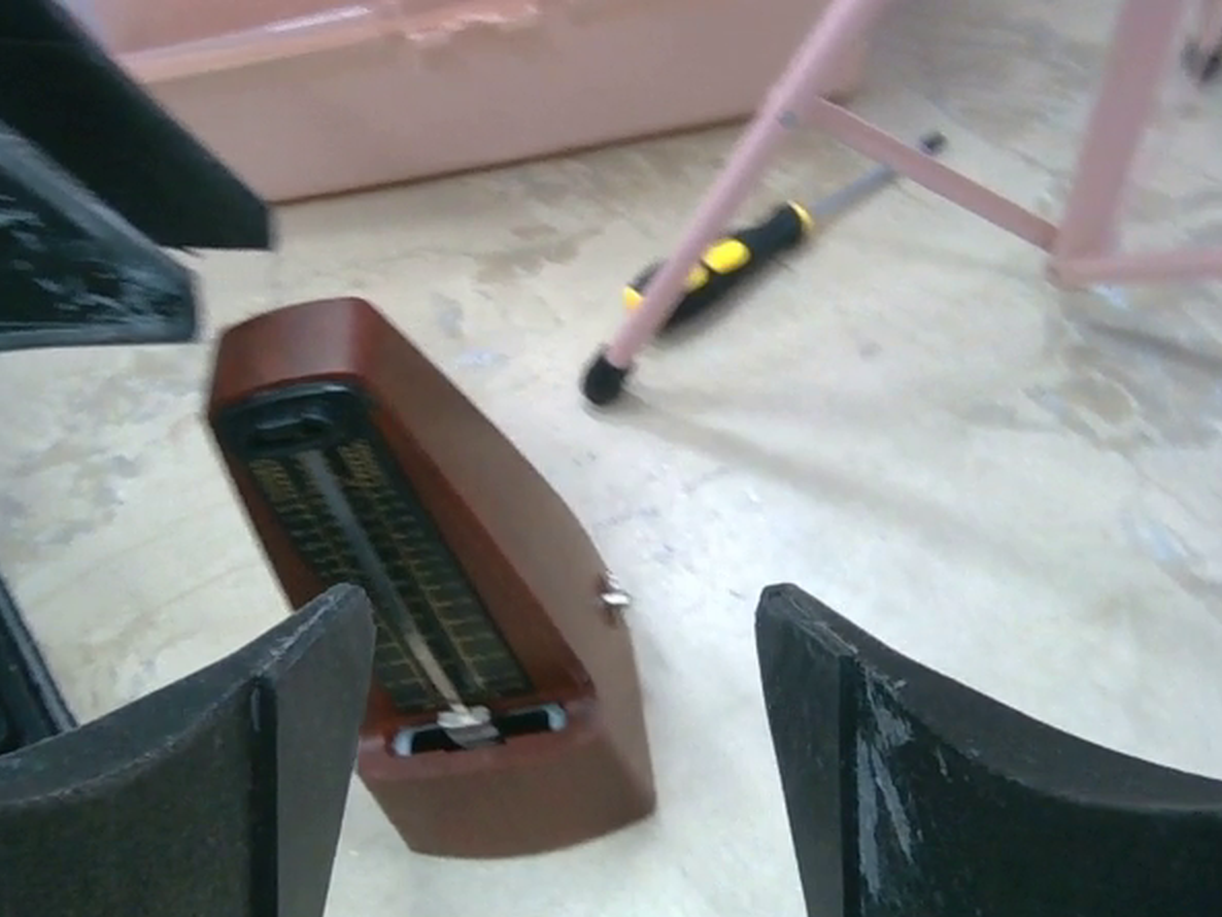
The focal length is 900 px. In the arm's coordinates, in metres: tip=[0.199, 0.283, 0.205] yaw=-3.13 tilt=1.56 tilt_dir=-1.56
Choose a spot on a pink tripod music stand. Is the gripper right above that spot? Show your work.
Pink tripod music stand: pixel (1080, 242)
Spot straight below the gripper: (699, 901)
Error right in the picture: about 0.177 m
Error up in the picture: about 0.217 m
Picture right, in the arm's axes = (cos(yaw), sin(yaw)) = (cos(-3.13), sin(-3.13)) = (-1.000, -0.012)
Picture up, in the arm's axes = (-sin(yaw), cos(yaw)) = (0.012, -1.000)
Move = error right * picture right + error up * picture up = 0.177 * (-1.000, -0.012) + 0.217 * (0.012, -1.000) = (-0.174, -0.219) m
Goal = tip + move = (0.199, 0.283) + (-0.174, -0.219) = (0.025, 0.064) m
Distance to move = sqrt((-0.174)^2 + (-0.219)^2) = 0.280 m
Lined up (within 0.02 m)? 0.280 >= 0.02, so no
